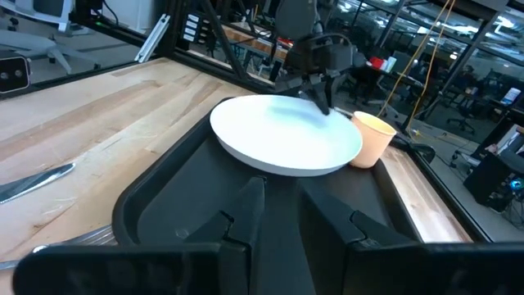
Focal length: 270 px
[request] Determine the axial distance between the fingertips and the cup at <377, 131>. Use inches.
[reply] 14.6
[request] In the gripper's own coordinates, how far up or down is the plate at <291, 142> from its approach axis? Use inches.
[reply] down 3.9
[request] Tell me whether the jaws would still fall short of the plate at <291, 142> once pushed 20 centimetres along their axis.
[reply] yes
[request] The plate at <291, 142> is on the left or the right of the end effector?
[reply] right
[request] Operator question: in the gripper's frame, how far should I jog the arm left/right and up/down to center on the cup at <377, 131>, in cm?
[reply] right 20.2 / down 8.7
